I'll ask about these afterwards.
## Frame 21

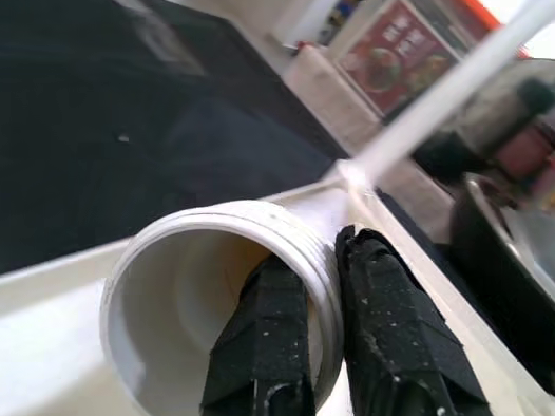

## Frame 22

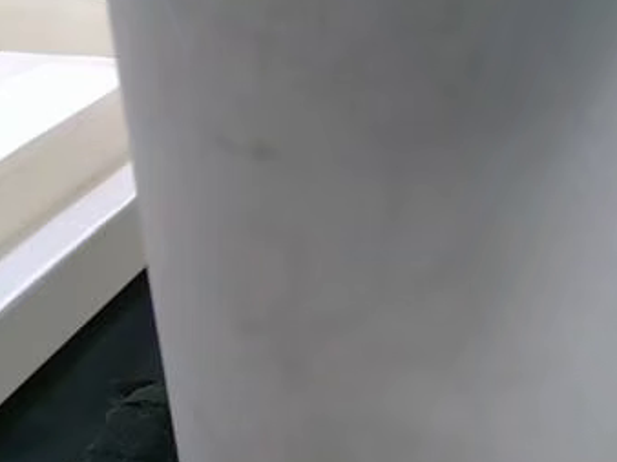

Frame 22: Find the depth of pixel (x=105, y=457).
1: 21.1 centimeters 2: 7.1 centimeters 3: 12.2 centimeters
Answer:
2
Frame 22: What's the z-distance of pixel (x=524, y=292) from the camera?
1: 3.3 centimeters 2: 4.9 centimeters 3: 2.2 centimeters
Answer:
2
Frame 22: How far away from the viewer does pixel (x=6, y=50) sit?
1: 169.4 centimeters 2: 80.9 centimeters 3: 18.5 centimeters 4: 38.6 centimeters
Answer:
4
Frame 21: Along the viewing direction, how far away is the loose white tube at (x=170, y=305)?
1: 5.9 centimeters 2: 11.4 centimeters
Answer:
2
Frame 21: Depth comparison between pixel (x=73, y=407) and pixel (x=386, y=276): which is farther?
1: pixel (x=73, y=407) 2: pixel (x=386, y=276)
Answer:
1
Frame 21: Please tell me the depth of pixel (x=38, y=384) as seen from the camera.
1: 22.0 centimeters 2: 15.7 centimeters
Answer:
2
